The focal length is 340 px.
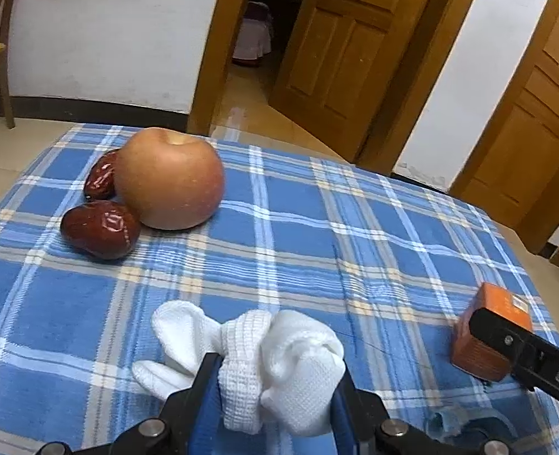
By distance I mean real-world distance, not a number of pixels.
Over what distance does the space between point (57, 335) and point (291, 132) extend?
194.3cm

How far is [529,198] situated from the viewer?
189.4cm

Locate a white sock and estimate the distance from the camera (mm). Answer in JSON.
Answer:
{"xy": [285, 362], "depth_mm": 99}

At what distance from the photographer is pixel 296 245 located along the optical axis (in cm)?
25.4

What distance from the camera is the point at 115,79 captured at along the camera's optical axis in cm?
133.5

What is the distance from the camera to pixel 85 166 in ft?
0.87

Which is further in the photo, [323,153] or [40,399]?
[323,153]

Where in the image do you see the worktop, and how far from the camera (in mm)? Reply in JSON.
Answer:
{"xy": [285, 251], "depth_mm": 245}

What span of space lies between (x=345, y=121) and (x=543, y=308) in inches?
65.67

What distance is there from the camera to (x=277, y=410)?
95 millimetres

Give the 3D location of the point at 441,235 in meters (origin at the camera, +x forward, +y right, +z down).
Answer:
(0.338, 0.173, 0.004)

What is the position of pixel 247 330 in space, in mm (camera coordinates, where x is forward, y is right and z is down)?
(114, -11, 35)

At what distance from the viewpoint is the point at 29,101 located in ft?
4.35

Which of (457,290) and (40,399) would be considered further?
(457,290)

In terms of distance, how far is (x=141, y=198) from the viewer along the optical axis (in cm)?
19.7

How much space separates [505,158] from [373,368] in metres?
2.10

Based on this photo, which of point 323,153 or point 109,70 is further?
point 323,153

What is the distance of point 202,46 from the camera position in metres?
1.28

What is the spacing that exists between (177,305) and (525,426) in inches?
10.13
